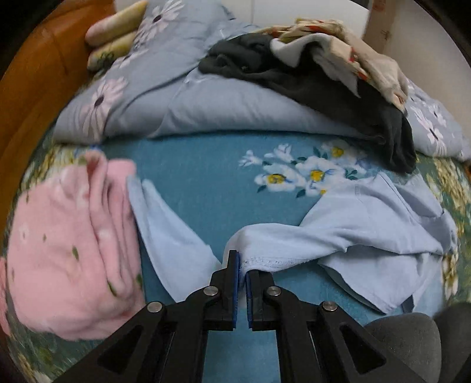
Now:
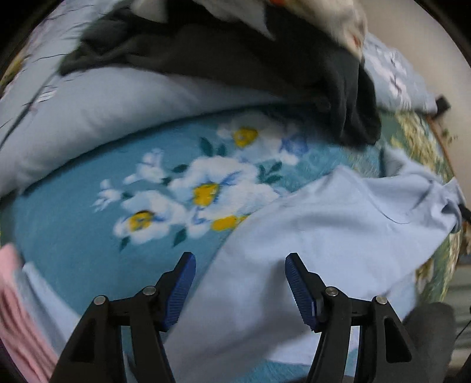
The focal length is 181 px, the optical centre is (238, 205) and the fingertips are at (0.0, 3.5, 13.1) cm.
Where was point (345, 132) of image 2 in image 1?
[393, 161]
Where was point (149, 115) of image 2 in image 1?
[289, 123]
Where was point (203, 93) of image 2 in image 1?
[319, 120]
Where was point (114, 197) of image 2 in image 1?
[256, 161]
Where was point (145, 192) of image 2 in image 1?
[279, 165]
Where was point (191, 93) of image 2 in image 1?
[312, 118]
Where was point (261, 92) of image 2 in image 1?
[347, 127]
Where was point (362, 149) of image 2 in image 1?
[403, 175]
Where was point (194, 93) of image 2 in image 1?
[314, 118]
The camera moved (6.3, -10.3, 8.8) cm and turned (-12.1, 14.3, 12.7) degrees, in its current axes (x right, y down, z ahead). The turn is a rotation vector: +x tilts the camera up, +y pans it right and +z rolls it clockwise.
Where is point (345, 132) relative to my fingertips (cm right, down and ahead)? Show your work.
In image 1: (393, 161)
Lens distortion: too large to triangulate
Estimated depth: about 18.3 cm
Right of the camera: about 13.3 cm
Down from the camera: about -9.0 cm
From the fingertips = (right, down, depth) - fingertips = (13.3, -9.0, 18.3) - (0.0, 3.5, 13.1) = (13.3, -12.5, 5.2) cm
Would closing now pinch that exact spot? no
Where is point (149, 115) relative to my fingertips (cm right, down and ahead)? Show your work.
In image 1: (289, 123)
Lens distortion: too large to triangulate
Estimated depth: about 14.3 cm
Right of the camera: about -8.4 cm
Down from the camera: about -8.6 cm
From the fingertips = (right, down, depth) - fingertips = (-8.4, -8.6, 14.3) - (0.0, 3.5, 13.1) = (-8.4, -12.1, 1.2) cm
Would closing now pinch that exact spot? no
